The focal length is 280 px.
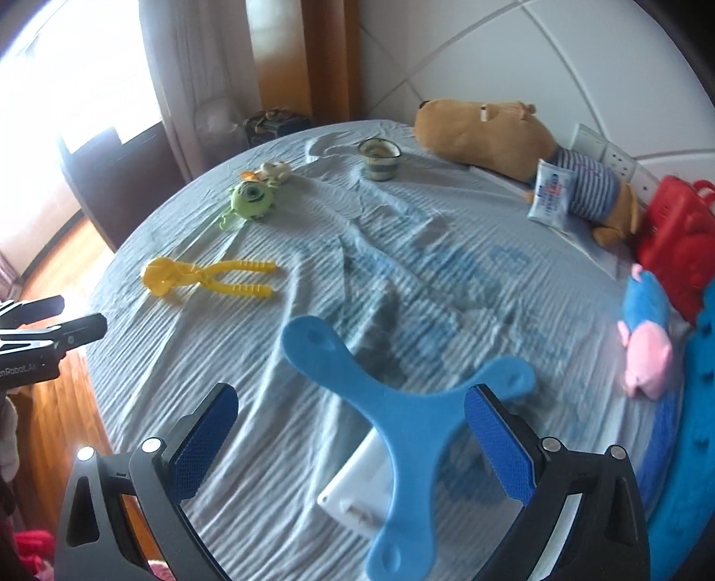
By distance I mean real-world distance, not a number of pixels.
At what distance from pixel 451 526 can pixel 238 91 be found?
1.747 metres

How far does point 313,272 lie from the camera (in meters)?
0.339

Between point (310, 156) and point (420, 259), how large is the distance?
32.6 cm

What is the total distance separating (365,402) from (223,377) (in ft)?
0.509

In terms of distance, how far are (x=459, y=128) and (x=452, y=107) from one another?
0.052m

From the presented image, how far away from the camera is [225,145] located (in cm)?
108.6

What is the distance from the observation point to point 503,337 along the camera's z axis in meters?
0.278

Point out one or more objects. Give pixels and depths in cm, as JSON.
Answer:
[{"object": "white card", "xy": [358, 492], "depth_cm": 18.1}, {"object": "blue boomerang", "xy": [405, 440], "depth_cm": 19.8}]

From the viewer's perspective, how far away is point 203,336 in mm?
294

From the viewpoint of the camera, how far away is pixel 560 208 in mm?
355

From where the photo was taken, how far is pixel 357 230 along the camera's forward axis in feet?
1.209

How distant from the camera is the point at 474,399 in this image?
0.099 m

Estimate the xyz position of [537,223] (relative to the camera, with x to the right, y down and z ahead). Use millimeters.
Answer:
(329, -145, 391)

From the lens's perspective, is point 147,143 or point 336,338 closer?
point 336,338

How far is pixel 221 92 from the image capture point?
40.90 inches

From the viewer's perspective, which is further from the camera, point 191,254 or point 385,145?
point 385,145

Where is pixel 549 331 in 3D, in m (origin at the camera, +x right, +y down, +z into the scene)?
(0.247, 0.033, 0.278)

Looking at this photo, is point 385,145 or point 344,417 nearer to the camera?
point 344,417
